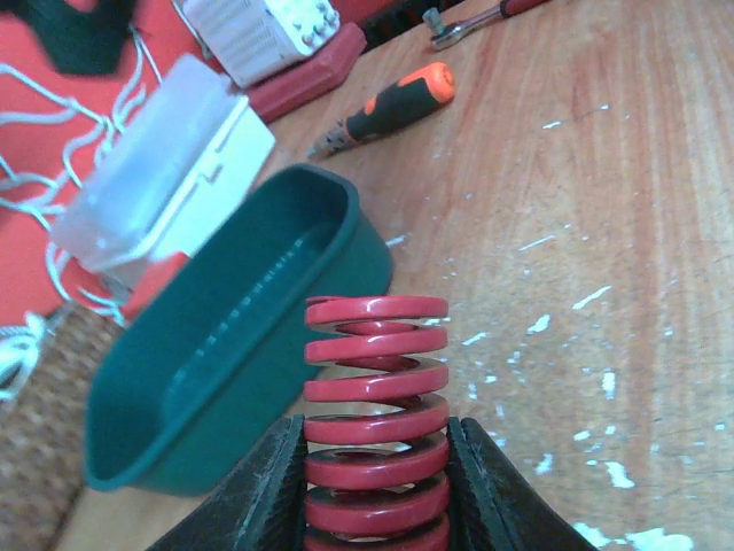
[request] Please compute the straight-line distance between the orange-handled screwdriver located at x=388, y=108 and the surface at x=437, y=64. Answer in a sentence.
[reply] The real-world distance between the orange-handled screwdriver located at x=388, y=108 and the surface at x=437, y=64 is approximately 5.7 cm.
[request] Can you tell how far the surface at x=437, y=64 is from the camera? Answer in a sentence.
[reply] The camera is separated from the surface at x=437, y=64 by 39.0 cm.
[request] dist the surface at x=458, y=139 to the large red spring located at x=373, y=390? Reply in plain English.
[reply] Straight-line distance, the surface at x=458, y=139 to the large red spring located at x=373, y=390: 32.6 cm.
